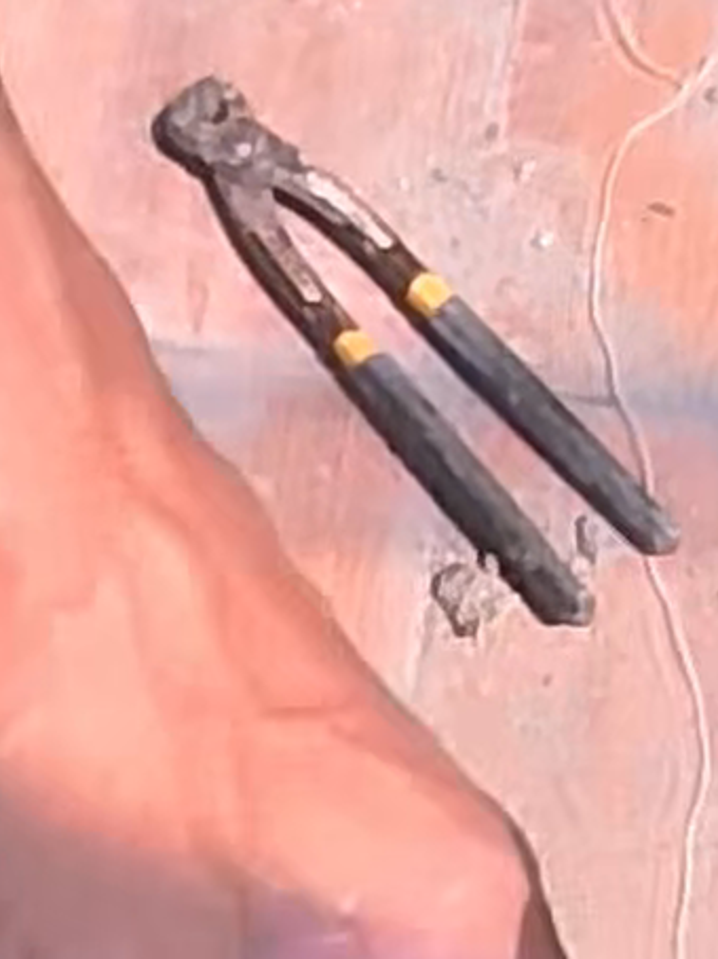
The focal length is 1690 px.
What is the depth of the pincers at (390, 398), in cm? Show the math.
Opposite edges: (156, 116), (593, 608)
Actual size ≈ 21.9 cm
Size in the image = √((593 - 156)² + (608 - 116)²) = 658 px
Distance = focal length · actual size / size in the image = 1690 · 21.9 / 658 = 56.2 cm
